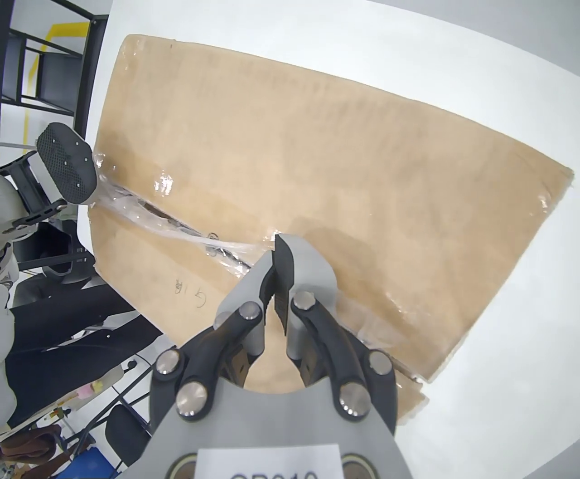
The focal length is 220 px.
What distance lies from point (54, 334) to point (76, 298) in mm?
120

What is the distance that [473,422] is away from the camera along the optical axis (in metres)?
0.259

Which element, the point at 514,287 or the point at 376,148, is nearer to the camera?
the point at 376,148

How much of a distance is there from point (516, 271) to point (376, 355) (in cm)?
26.5

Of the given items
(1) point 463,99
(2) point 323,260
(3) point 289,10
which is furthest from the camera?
(3) point 289,10

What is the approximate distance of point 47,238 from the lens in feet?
3.225

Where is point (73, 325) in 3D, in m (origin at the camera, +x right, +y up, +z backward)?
(-0.657, -0.275, -0.658)

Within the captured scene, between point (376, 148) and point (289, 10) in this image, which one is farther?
point (289, 10)

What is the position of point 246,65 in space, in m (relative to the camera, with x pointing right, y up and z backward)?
(-0.024, 0.111, -0.136)

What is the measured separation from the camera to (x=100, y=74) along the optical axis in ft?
1.392

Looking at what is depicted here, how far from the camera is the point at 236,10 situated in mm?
299

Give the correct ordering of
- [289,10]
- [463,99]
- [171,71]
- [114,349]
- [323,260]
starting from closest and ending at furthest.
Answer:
[323,260]
[171,71]
[463,99]
[289,10]
[114,349]

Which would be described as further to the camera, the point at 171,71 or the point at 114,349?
the point at 114,349

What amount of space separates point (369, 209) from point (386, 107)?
54 mm

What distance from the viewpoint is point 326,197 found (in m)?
0.128

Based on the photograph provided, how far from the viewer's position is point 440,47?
21.3 cm

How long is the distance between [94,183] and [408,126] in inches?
8.22

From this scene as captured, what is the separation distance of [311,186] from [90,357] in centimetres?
89.2

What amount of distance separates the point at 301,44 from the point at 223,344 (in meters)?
0.353

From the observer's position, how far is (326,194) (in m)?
0.128

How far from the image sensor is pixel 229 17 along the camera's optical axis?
1.000 ft

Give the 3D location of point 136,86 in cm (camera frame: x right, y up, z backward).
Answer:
(-12.4, 12.8, -17.7)

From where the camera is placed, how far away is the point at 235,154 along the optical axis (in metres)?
0.149
